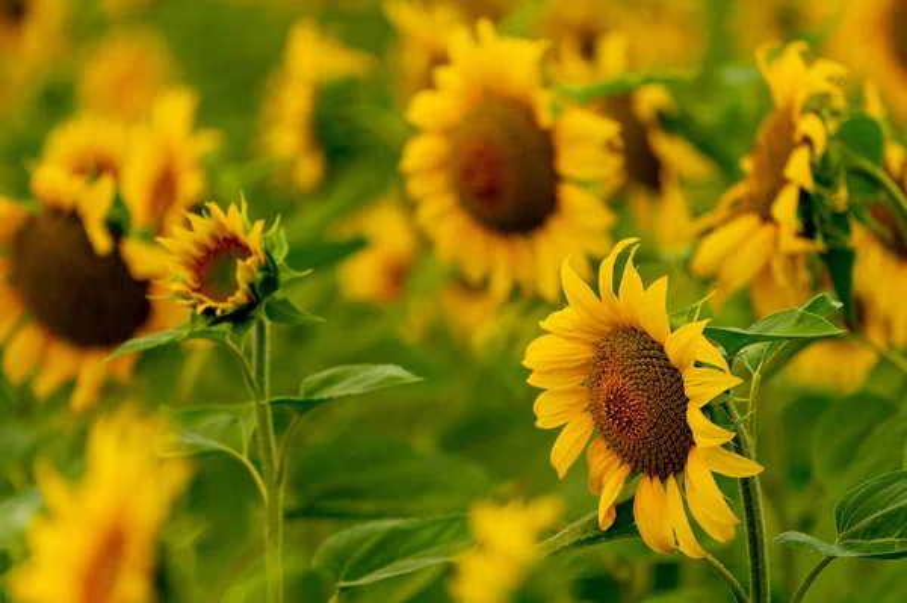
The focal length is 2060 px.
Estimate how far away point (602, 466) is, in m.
1.17
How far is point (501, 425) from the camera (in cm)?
185.8
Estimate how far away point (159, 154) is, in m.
1.67
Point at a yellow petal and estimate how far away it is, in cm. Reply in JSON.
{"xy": [708, 499], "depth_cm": 109.7}
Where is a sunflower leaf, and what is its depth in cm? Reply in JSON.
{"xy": [390, 549], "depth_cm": 127.0}
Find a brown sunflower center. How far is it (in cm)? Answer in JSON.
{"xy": [640, 402], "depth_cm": 113.7}
